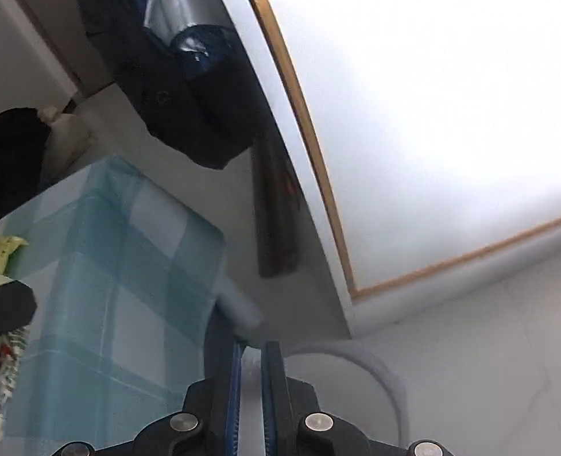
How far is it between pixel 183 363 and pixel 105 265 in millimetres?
137

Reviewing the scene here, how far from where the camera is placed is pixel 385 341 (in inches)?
21.66

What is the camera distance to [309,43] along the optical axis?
22.3 centimetres

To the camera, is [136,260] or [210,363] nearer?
[136,260]

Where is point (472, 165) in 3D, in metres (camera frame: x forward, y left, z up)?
(0.333, -0.204, 0.070)

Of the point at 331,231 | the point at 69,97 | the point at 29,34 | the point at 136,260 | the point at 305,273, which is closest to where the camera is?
the point at 136,260

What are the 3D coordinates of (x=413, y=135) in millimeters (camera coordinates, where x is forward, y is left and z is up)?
(297, -120, 85)

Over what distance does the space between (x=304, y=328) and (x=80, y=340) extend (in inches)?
17.88

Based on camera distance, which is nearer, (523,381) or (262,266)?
(523,381)

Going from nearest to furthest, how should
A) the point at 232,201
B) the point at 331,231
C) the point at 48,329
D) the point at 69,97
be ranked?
the point at 48,329 → the point at 331,231 → the point at 232,201 → the point at 69,97

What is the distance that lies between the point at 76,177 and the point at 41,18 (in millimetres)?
2417

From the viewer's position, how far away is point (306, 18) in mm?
209

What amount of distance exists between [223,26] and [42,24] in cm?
245.4

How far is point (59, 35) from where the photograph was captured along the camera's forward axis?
6.024 feet

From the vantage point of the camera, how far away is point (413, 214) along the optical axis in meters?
0.38

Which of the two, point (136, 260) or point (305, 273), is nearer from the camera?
point (136, 260)

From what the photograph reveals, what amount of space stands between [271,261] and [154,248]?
14.50 inches

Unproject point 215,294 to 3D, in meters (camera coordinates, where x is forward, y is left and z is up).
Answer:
(0.428, 0.081, -0.082)

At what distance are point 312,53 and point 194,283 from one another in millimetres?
285

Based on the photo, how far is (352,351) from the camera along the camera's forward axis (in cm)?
33.9

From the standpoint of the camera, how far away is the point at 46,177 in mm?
1285

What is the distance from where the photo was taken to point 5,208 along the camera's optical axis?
94.6 centimetres

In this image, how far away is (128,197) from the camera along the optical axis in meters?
0.33
